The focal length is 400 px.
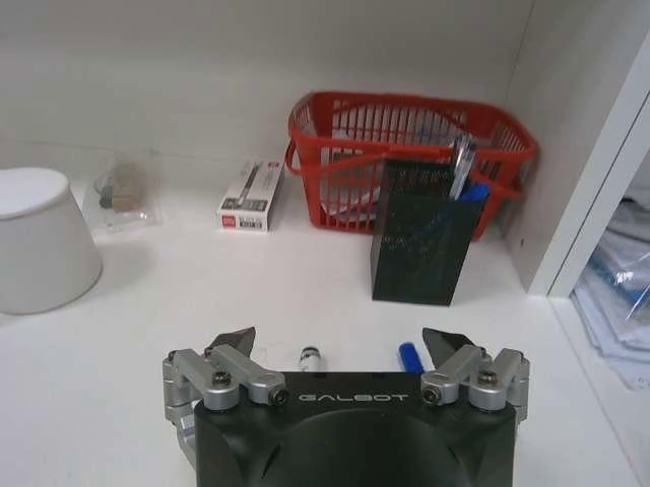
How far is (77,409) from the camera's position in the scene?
267 millimetres

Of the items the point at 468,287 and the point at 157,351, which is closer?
the point at 157,351

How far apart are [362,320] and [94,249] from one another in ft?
0.838

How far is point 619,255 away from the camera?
36.2 centimetres

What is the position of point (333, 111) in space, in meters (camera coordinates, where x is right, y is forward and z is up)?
(0.018, 0.521, 0.178)

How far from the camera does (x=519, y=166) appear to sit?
0.384 metres

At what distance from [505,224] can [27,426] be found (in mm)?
471

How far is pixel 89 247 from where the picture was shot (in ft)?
1.177

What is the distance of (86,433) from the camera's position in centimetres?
25.3

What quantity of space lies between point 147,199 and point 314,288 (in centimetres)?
25.7

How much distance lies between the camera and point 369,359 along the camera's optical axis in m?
0.311

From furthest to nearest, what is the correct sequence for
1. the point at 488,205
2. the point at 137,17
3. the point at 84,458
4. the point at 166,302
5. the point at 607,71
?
the point at 137,17
the point at 488,205
the point at 166,302
the point at 607,71
the point at 84,458

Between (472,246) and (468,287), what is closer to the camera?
(468,287)

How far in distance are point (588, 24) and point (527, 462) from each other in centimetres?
34.1

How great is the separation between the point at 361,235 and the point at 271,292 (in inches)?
5.33

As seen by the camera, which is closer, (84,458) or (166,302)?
(84,458)

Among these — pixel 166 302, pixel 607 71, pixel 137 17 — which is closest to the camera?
pixel 607 71

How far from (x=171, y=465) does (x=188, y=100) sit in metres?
0.477

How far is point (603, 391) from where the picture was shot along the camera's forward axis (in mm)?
296

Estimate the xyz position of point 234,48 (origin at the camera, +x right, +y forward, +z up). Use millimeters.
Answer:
(-111, 512, 258)

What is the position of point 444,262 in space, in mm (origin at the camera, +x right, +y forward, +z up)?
(104, 333, -13)

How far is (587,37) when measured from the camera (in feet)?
1.065

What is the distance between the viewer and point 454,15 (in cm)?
46.1
